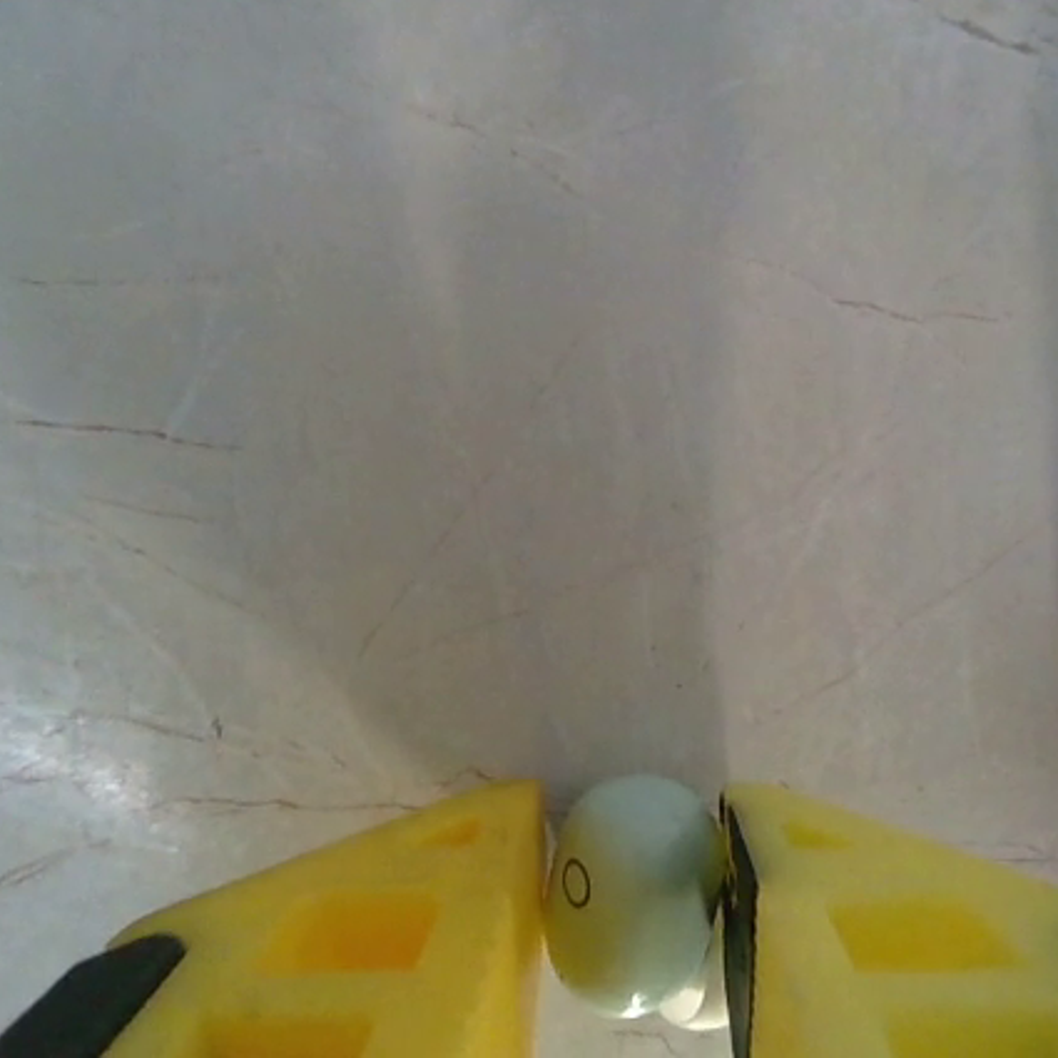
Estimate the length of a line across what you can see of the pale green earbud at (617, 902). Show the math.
Physical size ≈ 1.5 cm
Edge pixels: (548, 902), (720, 902)
Size in the image = 720 - 548 = 172 px
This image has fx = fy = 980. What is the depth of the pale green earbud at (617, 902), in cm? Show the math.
Depth = focal length × physical size / size in the image = 980 × 1.5 / 172 = 8.5 cm
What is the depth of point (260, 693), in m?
0.088
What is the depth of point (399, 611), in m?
0.089
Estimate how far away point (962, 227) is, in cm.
9.3
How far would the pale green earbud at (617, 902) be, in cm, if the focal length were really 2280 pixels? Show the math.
Depth = focal length × physical size / size in the image = 2280 × 1.5 / 172 = 19.9 cm
